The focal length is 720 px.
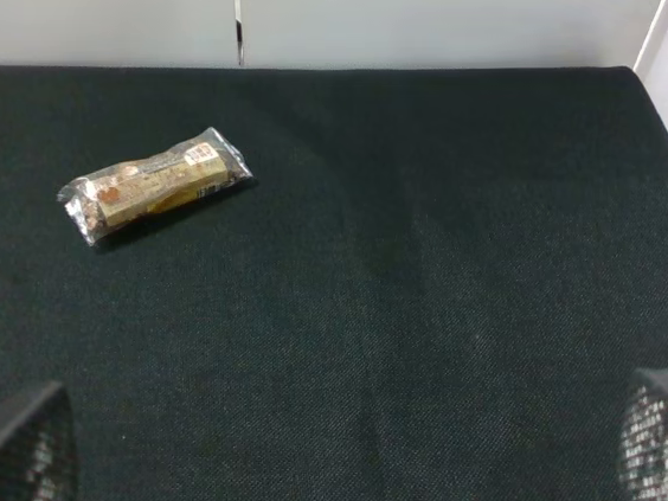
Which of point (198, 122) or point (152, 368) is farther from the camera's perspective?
point (198, 122)

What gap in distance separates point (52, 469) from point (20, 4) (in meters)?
0.591

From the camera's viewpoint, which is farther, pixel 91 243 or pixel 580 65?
pixel 580 65

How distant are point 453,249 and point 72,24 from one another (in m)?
0.374

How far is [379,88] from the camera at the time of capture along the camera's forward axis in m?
0.630

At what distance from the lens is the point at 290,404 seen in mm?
420

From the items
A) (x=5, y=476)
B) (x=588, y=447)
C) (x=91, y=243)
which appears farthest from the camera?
(x=91, y=243)

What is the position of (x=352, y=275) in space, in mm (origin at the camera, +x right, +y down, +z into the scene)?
(12, 17, 487)

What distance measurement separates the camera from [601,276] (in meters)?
0.500

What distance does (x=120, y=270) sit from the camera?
1.570 feet

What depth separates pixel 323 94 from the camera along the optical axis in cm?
62.0

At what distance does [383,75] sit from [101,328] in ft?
1.116

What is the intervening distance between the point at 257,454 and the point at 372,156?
262mm

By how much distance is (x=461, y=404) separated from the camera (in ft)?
1.400

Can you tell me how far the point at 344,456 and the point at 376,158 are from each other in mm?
253

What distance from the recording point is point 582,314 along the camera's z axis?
18.78 inches

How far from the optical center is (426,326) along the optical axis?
18.20 inches

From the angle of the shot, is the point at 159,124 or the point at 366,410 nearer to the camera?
the point at 366,410

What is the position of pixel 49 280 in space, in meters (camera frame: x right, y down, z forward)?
(-0.185, 0.019, 0.470)

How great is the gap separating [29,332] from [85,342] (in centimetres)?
3.6

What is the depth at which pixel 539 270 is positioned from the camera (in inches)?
19.68

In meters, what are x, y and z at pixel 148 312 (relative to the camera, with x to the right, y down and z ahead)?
(-0.117, 0.039, 0.457)

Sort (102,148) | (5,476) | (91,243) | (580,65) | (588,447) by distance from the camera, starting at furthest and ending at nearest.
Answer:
1. (580,65)
2. (102,148)
3. (91,243)
4. (588,447)
5. (5,476)
